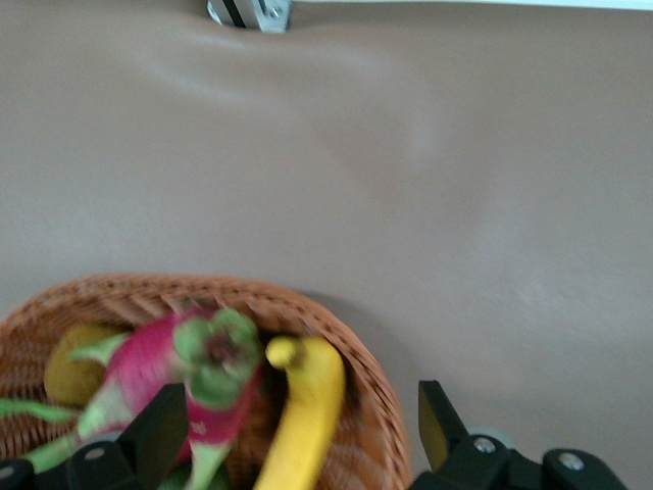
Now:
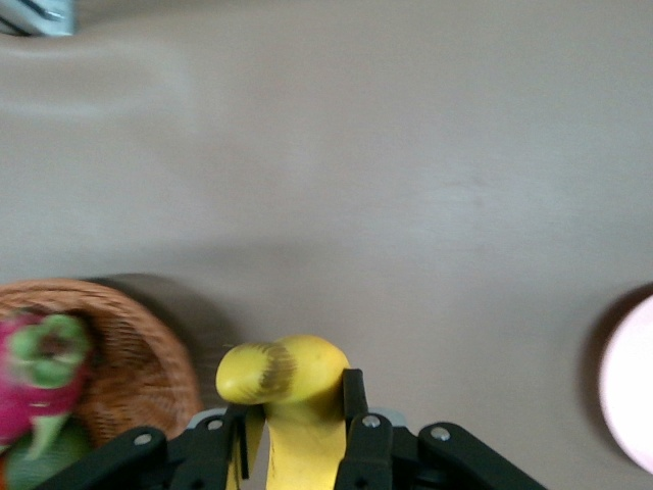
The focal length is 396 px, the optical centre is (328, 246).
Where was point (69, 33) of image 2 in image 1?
[283, 30]
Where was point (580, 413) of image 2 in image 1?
out of view
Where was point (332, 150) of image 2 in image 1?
[557, 198]
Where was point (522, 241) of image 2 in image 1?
out of view
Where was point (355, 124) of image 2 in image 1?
[589, 172]
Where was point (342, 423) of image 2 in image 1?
moved
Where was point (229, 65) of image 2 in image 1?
[447, 87]
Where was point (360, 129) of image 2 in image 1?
[595, 179]
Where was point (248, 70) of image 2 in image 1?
[468, 96]
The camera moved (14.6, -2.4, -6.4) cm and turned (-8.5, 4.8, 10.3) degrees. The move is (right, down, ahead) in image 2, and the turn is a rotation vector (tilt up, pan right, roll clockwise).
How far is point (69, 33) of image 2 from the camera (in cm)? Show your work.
In image 1: (283, 30)
Lens distortion: small
With the camera's turn undone = (283, 30) rotated by (8.5, -4.8, -10.3) degrees = (194, -42)
Disparity in x = 194 − 69 = 125 px
Pixels from centre = 194 − 328 = -134 px
Depth = (focal length × move right − pixels from centre × move ahead) / disparity = (396 × 14.6 − (-134) × (-6.4)) / 125 = (5781.6 − 857.6) / 125 = 4924 / 125 = 39.4 cm
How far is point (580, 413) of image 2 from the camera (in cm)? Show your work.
In image 1: out of view, so can't triangulate
Depth ≈ 39.4 cm
